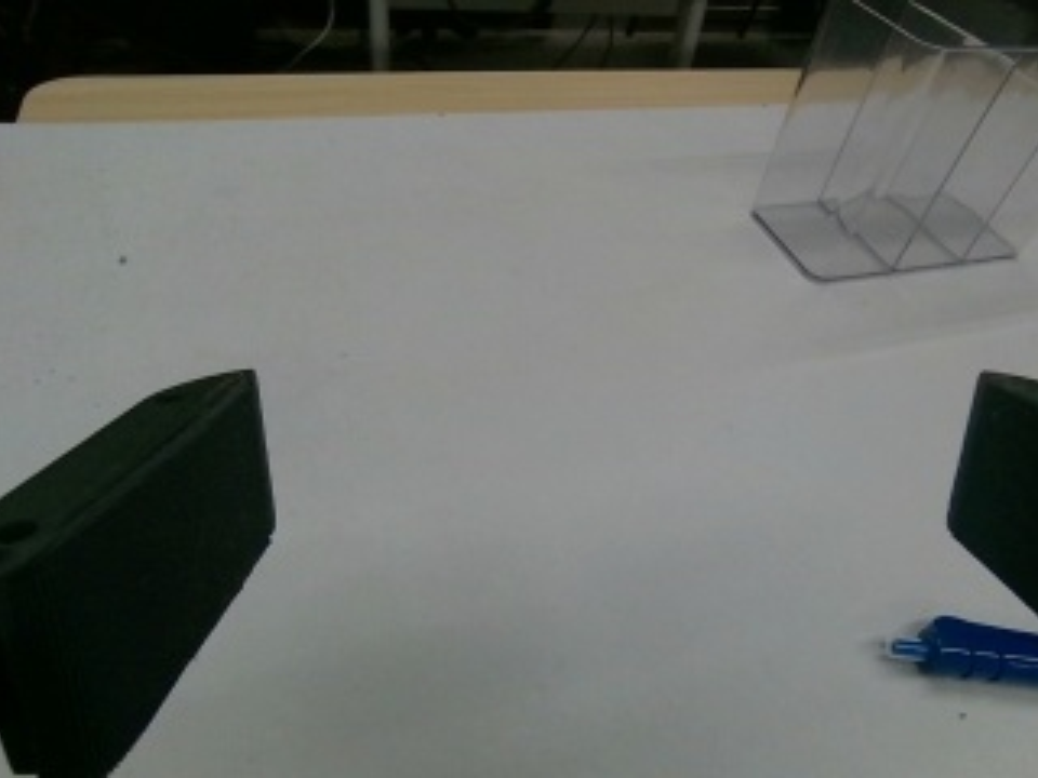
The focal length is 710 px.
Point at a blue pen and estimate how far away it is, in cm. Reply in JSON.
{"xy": [961, 649], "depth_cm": 18.4}
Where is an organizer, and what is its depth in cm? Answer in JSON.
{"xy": [958, 108], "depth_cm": 27.5}
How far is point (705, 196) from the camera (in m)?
0.35
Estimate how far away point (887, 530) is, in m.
0.22
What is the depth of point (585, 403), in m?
0.24
